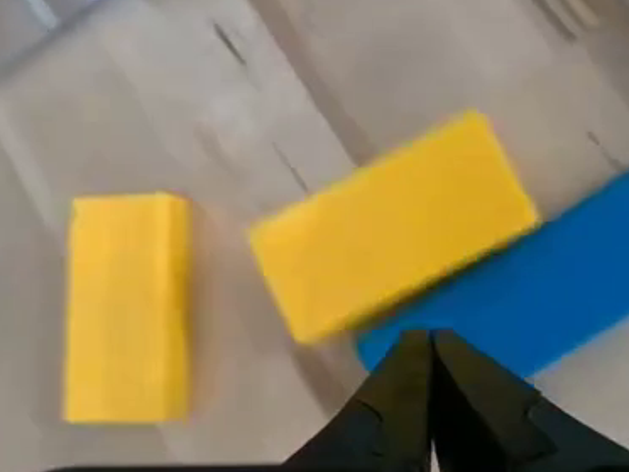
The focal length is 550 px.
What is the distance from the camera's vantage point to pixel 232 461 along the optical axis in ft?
0.507

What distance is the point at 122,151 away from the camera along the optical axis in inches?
6.86

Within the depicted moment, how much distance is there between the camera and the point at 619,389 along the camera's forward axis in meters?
0.132

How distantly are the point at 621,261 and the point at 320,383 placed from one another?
8.4 cm

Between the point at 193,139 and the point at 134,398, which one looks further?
the point at 193,139

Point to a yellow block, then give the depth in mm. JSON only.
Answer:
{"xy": [394, 247], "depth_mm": 122}

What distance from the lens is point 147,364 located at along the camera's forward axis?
14.9 centimetres

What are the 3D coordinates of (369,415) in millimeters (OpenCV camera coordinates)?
(7, 23, 68)

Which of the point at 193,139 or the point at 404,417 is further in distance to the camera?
the point at 193,139

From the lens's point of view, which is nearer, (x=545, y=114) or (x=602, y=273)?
(x=602, y=273)

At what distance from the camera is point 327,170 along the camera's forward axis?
0.519 ft

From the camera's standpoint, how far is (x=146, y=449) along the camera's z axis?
16.1 cm

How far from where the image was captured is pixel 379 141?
15.5 cm

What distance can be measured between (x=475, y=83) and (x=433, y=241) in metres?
0.057

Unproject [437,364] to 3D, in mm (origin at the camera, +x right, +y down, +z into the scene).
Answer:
(20, 21, 86)

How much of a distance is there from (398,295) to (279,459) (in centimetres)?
6.3

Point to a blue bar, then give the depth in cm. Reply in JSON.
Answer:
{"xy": [550, 290], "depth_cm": 12.4}

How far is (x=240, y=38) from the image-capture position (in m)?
0.170

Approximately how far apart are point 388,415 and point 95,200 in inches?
4.58
